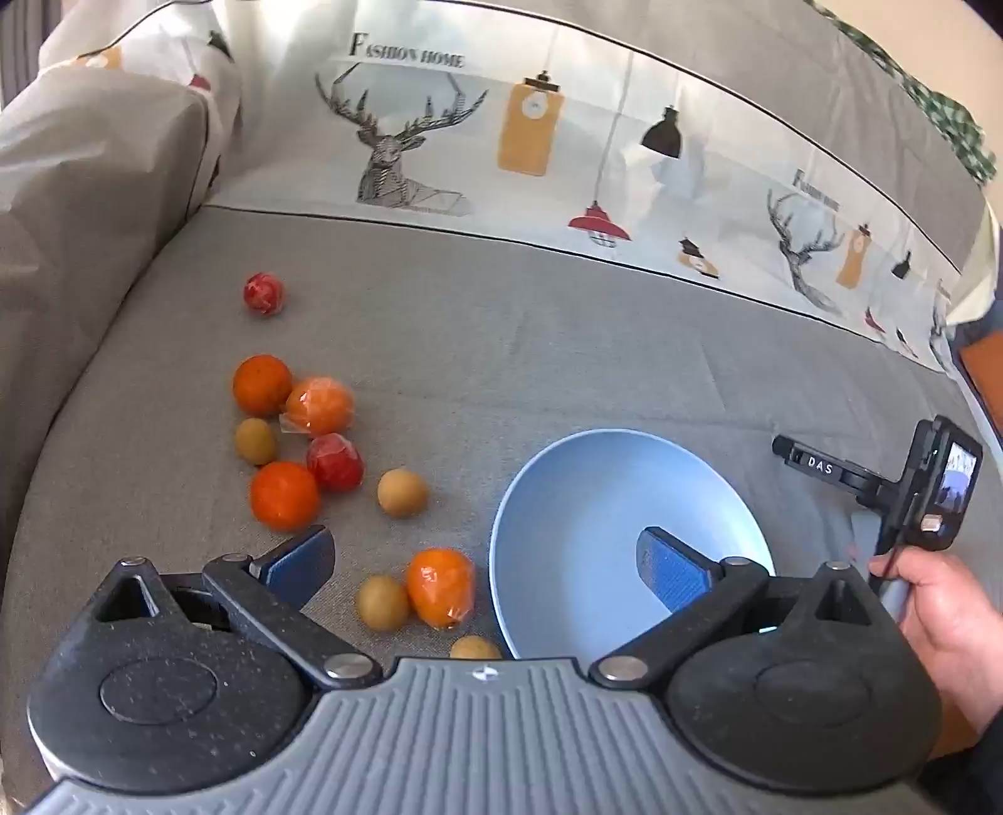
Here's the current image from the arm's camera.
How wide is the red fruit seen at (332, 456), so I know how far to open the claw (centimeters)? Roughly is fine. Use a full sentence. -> From the image, the width of the red fruit seen at (332, 456) is estimated at 3 cm.
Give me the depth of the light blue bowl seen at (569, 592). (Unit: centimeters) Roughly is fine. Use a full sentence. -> The camera is separated from the light blue bowl seen at (569, 592) by 25 cm.
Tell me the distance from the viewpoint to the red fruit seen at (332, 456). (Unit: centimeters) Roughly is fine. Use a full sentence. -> Measured from the camera, the red fruit seen at (332, 456) is 24 cm away.
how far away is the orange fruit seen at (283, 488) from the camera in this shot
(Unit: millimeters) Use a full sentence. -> Seen from the camera, the orange fruit seen at (283, 488) lies at a depth of 221 mm.
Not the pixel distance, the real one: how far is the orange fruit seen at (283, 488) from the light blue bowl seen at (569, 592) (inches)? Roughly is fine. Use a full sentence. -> Taking depth into account, the orange fruit seen at (283, 488) and the light blue bowl seen at (569, 592) are 7 in apart.
